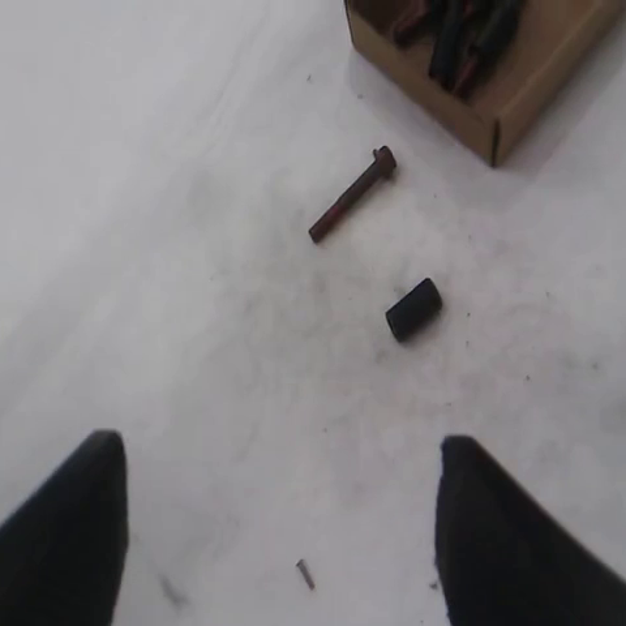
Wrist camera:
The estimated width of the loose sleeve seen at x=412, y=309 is 20 millimetres.
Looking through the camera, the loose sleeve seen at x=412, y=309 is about 354 millimetres away.
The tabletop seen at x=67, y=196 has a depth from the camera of 460 millimetres.
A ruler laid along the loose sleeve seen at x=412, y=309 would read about 33 millimetres.
